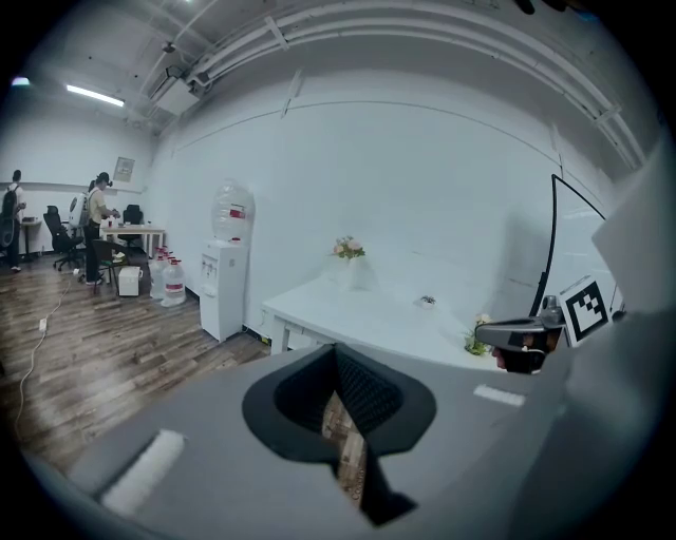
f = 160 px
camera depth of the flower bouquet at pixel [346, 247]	0.873 metres
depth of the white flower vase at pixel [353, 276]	0.917 metres
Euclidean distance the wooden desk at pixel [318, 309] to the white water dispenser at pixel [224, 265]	0.925 metres
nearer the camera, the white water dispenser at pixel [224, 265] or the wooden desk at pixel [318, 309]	the wooden desk
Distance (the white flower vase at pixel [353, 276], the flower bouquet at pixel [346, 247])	0.177 metres
